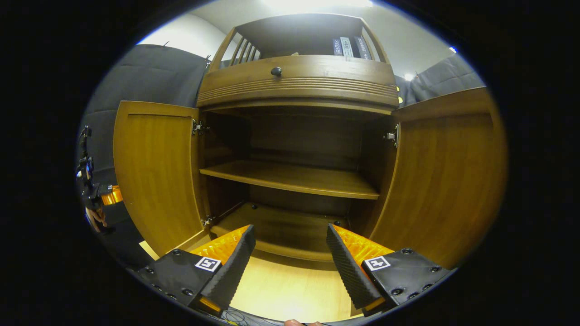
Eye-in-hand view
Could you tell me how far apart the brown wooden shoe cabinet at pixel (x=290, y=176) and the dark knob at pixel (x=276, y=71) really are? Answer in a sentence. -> distance from the brown wooden shoe cabinet at pixel (x=290, y=176) to the dark knob at pixel (x=276, y=71) is roughly 33 centimeters
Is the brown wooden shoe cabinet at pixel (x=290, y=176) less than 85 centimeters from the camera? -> yes
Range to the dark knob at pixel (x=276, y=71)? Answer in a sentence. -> The camera's distance to the dark knob at pixel (x=276, y=71) comes out to 26 centimeters.
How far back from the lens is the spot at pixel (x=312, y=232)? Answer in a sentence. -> From where the picture was taken, the spot at pixel (x=312, y=232) is about 55 centimeters away.
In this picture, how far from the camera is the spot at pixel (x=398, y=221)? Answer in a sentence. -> Along the camera's viewing axis, the spot at pixel (x=398, y=221) is 19 centimeters out.
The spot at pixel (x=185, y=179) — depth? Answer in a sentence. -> The spot at pixel (x=185, y=179) appears at a camera distance of 36 centimeters.
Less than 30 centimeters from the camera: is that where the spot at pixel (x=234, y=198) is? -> no
